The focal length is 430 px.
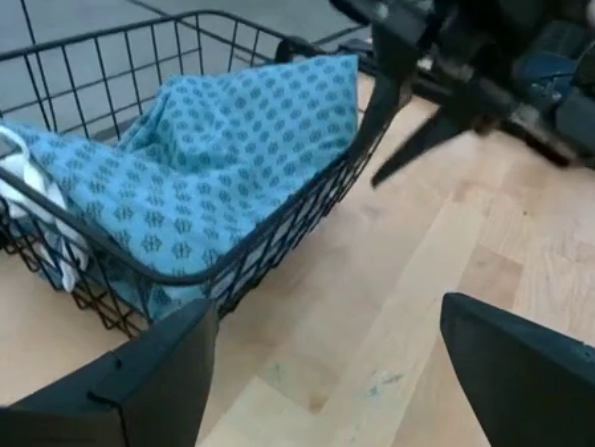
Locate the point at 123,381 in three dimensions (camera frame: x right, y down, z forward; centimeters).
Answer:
(-2.6, 2.4, 6.3)

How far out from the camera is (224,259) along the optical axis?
0.184 metres

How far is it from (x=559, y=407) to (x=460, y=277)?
341 mm

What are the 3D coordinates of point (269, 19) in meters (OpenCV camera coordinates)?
(-0.213, -1.551, 3.290)

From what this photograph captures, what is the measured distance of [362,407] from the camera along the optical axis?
281mm

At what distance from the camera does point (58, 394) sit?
59 mm

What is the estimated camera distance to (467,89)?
0.224 metres

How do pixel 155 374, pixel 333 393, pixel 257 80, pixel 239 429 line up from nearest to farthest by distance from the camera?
pixel 155 374 → pixel 239 429 → pixel 333 393 → pixel 257 80

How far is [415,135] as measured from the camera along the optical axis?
246 mm

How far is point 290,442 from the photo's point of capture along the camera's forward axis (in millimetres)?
256

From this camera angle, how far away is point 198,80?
39.9 cm

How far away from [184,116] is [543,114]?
0.265 m

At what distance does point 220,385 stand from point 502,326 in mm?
228

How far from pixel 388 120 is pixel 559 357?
20.9 centimetres

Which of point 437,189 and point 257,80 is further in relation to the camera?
point 437,189

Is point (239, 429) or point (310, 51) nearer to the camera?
point (239, 429)

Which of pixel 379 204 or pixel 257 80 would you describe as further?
pixel 379 204

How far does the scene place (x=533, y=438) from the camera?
7.3 centimetres

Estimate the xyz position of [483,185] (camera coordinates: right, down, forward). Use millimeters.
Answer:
(223, -46, 520)

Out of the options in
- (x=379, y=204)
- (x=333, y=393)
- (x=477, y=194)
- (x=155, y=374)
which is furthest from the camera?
(x=477, y=194)

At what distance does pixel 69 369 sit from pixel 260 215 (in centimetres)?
15.4

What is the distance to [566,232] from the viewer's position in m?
0.478

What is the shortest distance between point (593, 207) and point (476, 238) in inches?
8.11
